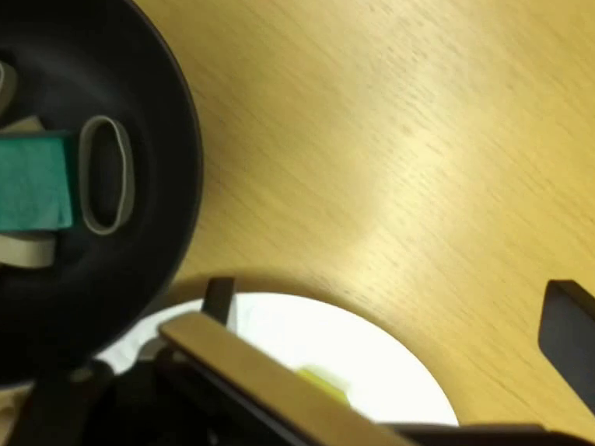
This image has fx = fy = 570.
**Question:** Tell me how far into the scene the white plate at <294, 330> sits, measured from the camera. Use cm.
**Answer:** Approx. 27.2cm

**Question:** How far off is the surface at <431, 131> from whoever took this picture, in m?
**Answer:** Approx. 0.284m

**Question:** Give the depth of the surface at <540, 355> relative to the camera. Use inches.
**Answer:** Approx. 11.8in

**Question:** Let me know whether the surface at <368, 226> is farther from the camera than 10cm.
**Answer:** Yes

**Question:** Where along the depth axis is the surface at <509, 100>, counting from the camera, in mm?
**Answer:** Approx. 286mm

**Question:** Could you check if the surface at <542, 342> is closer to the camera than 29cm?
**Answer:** Yes

